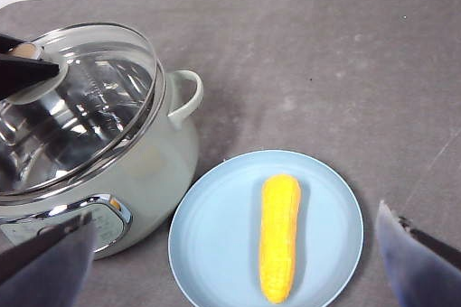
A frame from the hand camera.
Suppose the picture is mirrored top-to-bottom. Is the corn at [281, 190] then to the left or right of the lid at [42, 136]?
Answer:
Right.
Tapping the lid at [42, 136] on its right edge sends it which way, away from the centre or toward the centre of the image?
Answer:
Away from the centre.
